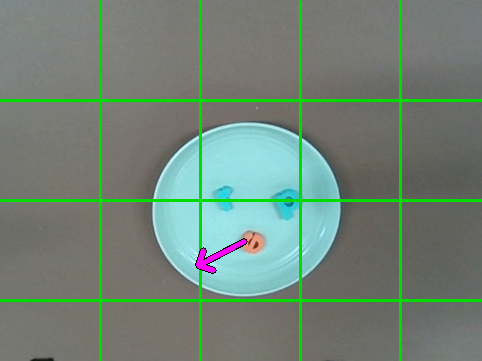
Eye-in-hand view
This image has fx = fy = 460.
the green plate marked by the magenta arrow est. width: 19.8 centimeters
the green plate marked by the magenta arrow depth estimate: 51.8 centimeters
